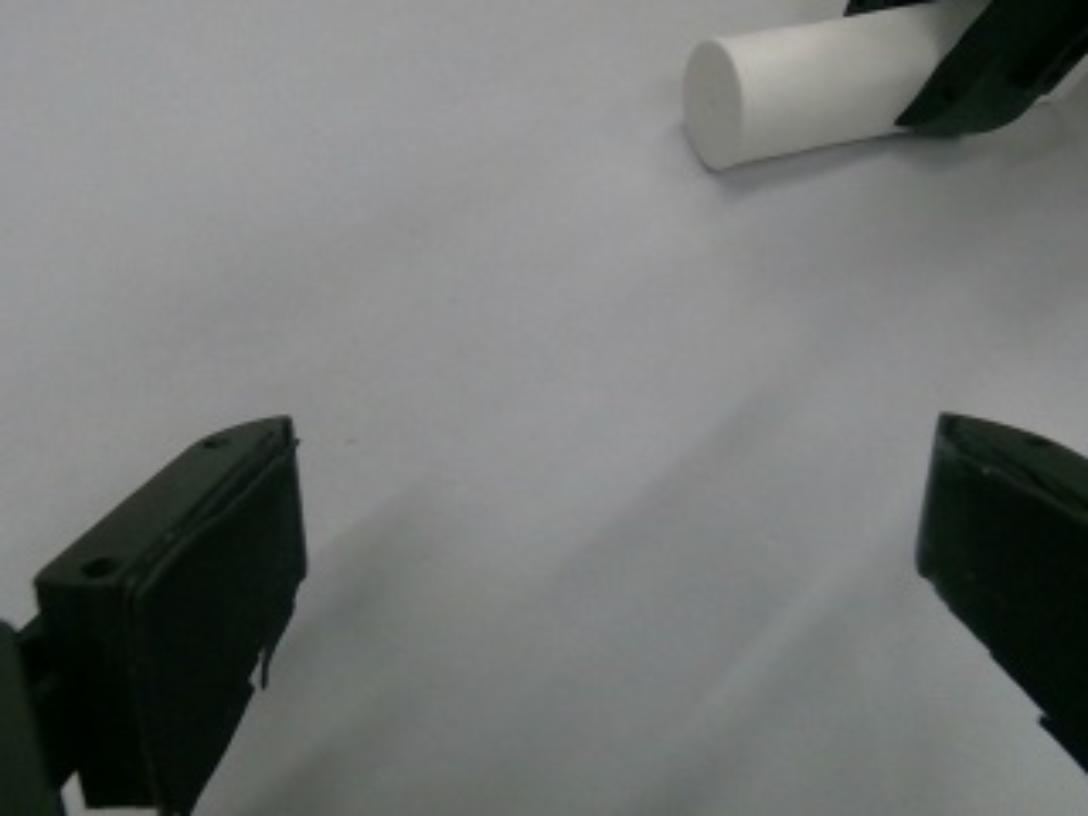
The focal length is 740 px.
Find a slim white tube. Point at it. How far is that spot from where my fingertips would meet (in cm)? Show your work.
Where the fingertips would meet: pixel (593, 457), depth ≈ 11.4 cm
Slim white tube: pixel (797, 90), depth ≈ 14.6 cm
Ahead = object depth - fingertip depth = 14.6 - 11.4 = 3.2 cm
Right of the fingertips ≈ 4.3 cm
Down from the fingertips ≈ -7.1 cm
Distance = √(ahead² + right² + down²) = √(3.2² + 4.3² + (-7.1)²) = 8.9 cm
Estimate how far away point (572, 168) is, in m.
0.158
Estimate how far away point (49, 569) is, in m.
0.063
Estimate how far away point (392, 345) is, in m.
0.137
